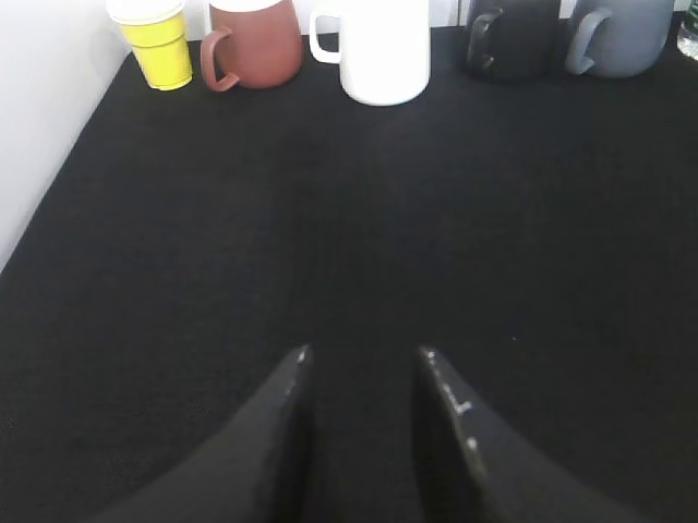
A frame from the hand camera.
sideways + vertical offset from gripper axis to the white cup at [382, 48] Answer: The gripper should go 2.4 centimetres right and 6.6 centimetres up.
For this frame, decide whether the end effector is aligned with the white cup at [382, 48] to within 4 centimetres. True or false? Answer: false
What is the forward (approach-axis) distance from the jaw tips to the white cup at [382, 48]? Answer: 41.6 centimetres ahead.
